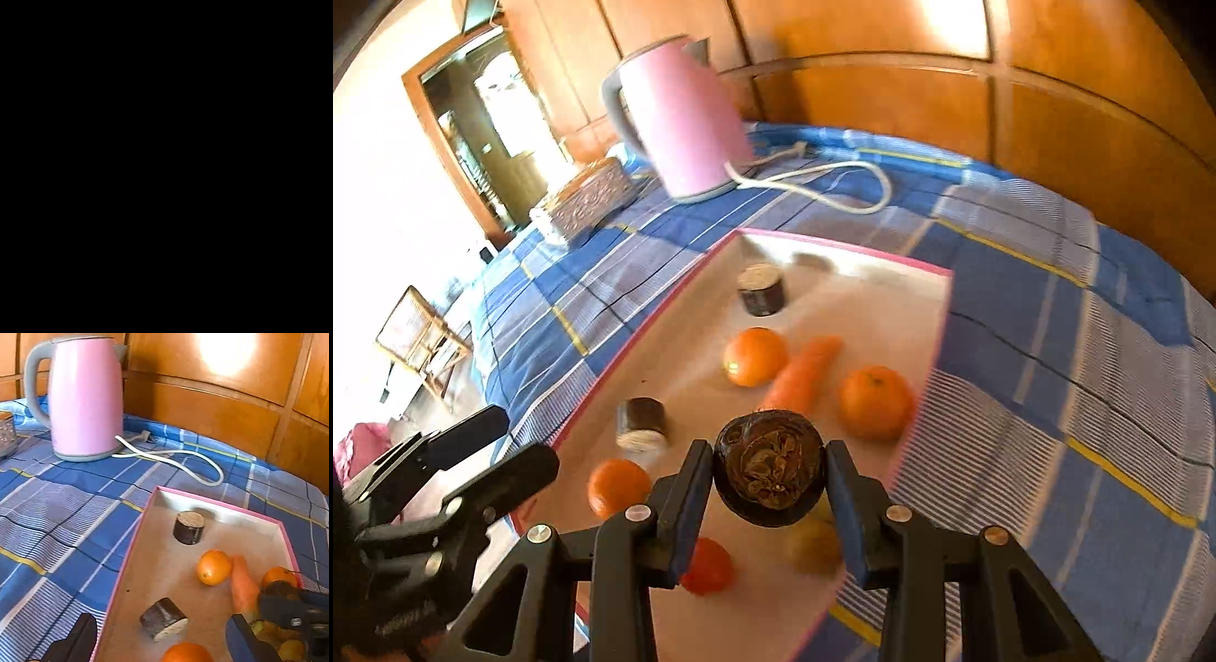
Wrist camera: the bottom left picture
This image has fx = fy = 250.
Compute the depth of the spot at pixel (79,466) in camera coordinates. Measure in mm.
The camera is 427 mm from the spot at pixel (79,466).
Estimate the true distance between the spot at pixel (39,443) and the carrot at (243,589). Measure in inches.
Around 20.7 in.
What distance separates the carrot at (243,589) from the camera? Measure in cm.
I'd say 21.6 cm.
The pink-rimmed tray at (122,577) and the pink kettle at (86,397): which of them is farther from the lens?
The more distant is the pink kettle.
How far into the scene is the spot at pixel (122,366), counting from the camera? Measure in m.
0.548 m.
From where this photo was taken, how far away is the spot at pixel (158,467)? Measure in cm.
45.4 cm or so.
